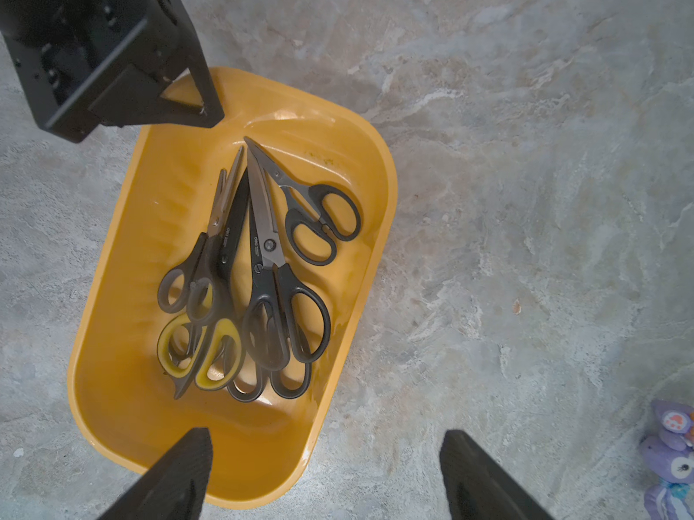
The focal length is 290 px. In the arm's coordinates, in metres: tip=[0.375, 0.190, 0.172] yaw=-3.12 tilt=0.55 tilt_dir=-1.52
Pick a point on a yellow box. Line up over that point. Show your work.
Yellow box: at (330, 148)
Going straight down, the gripper lands at: (328, 378)
Offset right in the image ≈ -0.001 m
Offset up in the image ≈ 0.155 m
Image right, in the arm's axes = (cos(yaw), sin(yaw)) = (cos(-3.12), sin(-3.12)) = (-1.000, -0.022)
Image up, in the arm's axes = (-sin(yaw), cos(yaw)) = (0.022, -1.000)
Move = offset right · image right + offset up · image up = -0.001 · (-1.000, -0.022) + 0.155 · (0.022, -1.000) = (0.004, -0.155) m
New position = tip + move = (0.375, 0.190) + (0.004, -0.155) = (0.379, 0.035) m
Length of the move = √(0.004² + (-0.155)²) = 0.155 m
Lined up to begin with (within 0.02 m)? 0.155 ≥ 0.02, so no
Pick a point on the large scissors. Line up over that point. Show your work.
Large scissors: at (315, 192)
Going straight down, the gripper lands at: (328, 378)
Offset right in the image ≈ -0.012 m
Offset up in the image ≈ 0.129 m
Image right, in the arm's axes = (cos(yaw), sin(yaw)) = (cos(-3.12), sin(-3.12)) = (-1.000, -0.022)
Image up, in the arm's axes = (-sin(yaw), cos(yaw)) = (0.022, -1.000)
Move = offset right · image right + offset up · image up = -0.012 · (-1.000, -0.022) + 0.129 · (0.022, -1.000) = (0.015, -0.129) m
New position = tip + move = (0.375, 0.190) + (0.015, -0.129) = (0.390, 0.061) m
Length of the move = √(0.015² + (-0.129)²) = 0.130 m
Lined up to begin with (within 0.02 m)? 0.130 ≥ 0.02, so no
